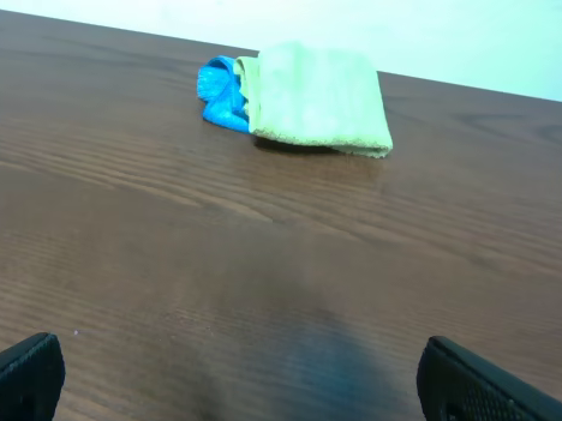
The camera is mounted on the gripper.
The blue cloth at pixel (219, 94) is fixed in place; which horizontal direction should the green cloth at pixel (310, 90) be shifted to reach it?
Answer:
left
Does the green cloth at pixel (310, 90) span less than 9.5 cm in width?
Answer:
No.
